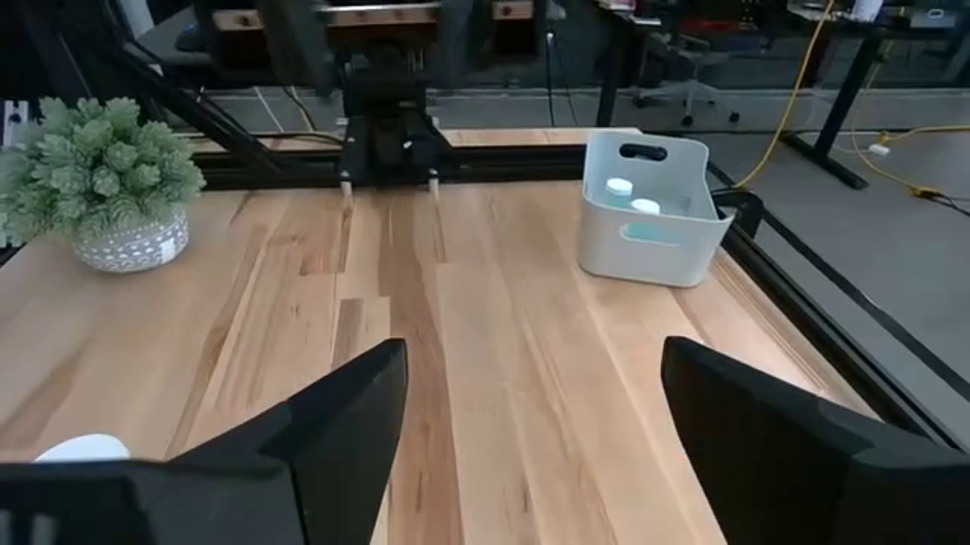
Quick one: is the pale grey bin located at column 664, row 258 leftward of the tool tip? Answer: No.
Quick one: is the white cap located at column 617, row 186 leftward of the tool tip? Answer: No.
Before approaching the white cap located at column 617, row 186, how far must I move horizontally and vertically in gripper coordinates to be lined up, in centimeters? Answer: The gripper should go 11.6 cm right and 4.1 cm down.
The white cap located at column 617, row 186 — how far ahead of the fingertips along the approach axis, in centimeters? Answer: Roughly 42.1 cm.
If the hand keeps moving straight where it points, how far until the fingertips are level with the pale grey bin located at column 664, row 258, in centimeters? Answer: 34.4 cm ahead.
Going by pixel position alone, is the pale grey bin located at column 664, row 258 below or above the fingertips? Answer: In the camera image, the pale grey bin located at column 664, row 258 is above the fingertips.
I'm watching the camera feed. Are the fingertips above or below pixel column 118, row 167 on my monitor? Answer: In the picture, the fingertips are below pixel column 118, row 167.
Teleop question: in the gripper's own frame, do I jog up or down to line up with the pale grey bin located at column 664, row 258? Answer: Move the gripper down.
